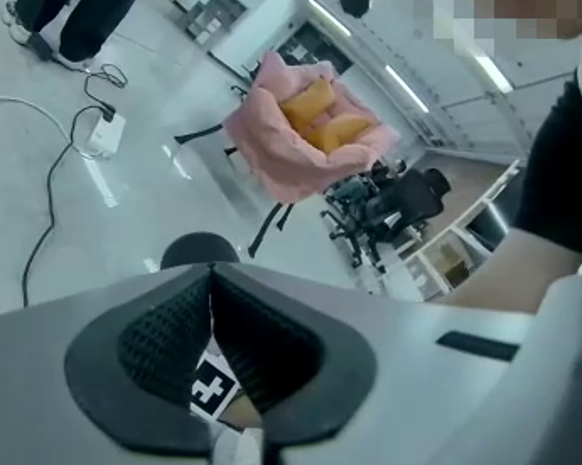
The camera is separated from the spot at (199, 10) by 3541 mm.
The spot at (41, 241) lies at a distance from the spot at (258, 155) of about 784 mm.
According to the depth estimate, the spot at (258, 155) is 964 mm from the camera.
